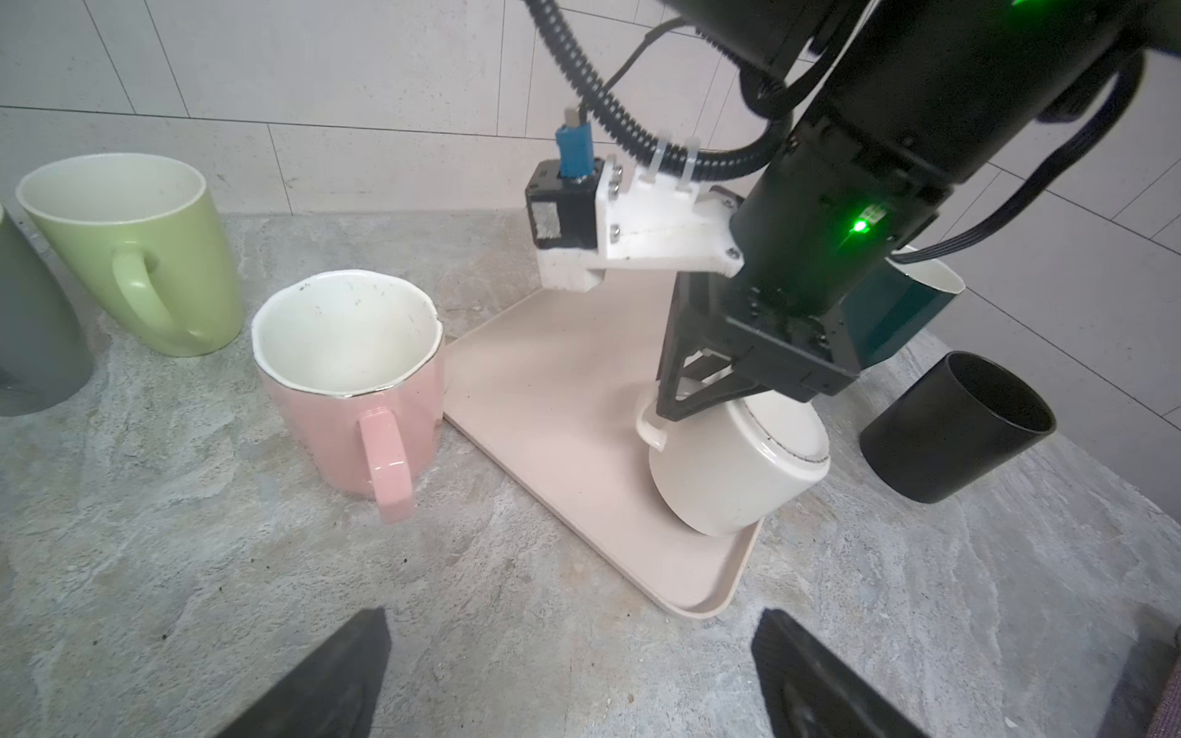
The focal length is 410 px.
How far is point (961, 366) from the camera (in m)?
0.35
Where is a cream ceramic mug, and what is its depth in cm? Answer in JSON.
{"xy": [734, 473], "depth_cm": 23.0}
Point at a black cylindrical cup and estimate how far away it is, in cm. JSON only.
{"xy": [946, 433], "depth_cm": 32.2}
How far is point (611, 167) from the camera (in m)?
0.18
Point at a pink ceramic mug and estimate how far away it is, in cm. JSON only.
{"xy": [358, 409], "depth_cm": 18.3}
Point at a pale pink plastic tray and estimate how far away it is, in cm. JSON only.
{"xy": [576, 396], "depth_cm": 34.6}
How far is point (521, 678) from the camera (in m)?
0.22
